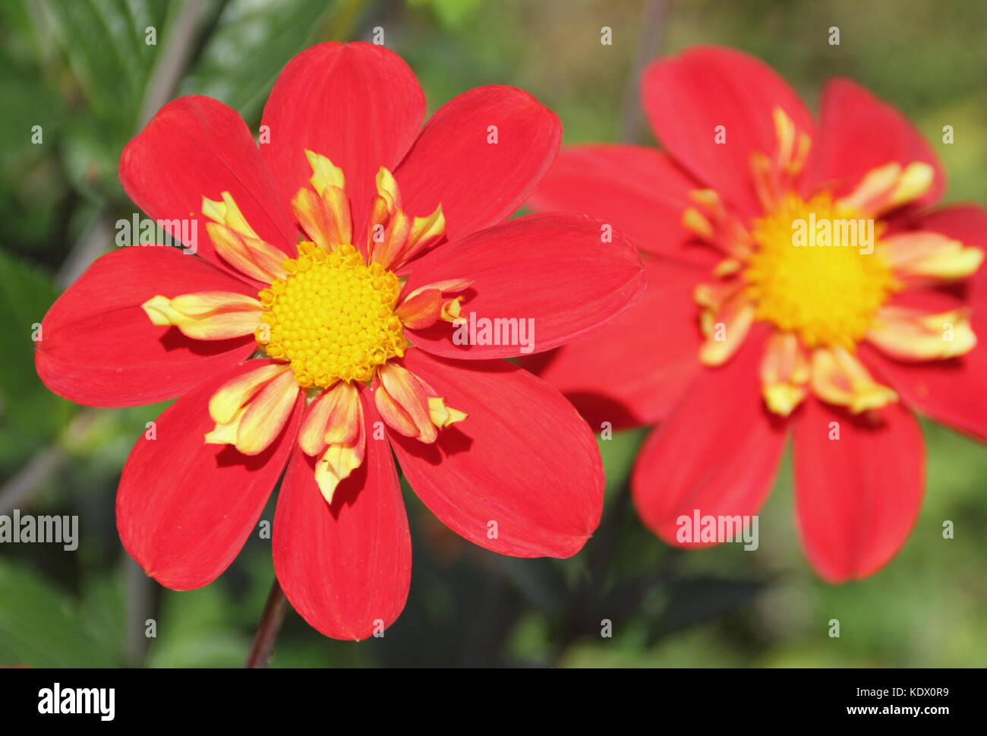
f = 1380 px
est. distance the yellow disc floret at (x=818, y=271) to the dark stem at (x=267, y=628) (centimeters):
11
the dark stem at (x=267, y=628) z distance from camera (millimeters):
187
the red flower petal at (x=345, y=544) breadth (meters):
0.02
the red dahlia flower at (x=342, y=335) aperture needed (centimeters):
8
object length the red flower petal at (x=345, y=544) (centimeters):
3
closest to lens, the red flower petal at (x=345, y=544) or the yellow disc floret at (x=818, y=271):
red flower petal
